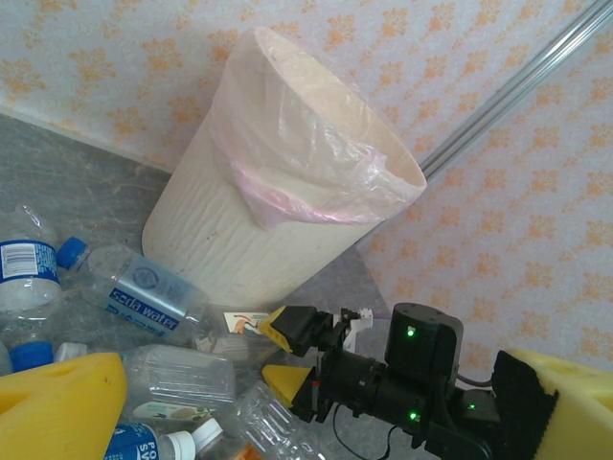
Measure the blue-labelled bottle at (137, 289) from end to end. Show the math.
True span ~ 17.8 cm
Edge pixels: (59, 250), (216, 328)
Span in pixels = sqrt((216 - 59)**2 + (328 - 250)**2) = 175 px
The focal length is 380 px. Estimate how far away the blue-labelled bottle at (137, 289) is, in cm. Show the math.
Depth = focal length * true span / span in pixels = 380 * 17.8 / 175 = 38.7 cm
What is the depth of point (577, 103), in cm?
73.1
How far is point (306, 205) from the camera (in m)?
0.357
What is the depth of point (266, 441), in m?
0.384
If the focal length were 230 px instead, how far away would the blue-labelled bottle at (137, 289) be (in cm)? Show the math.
Depth = focal length * true span / span in pixels = 230 * 17.8 / 175 = 23.4 cm
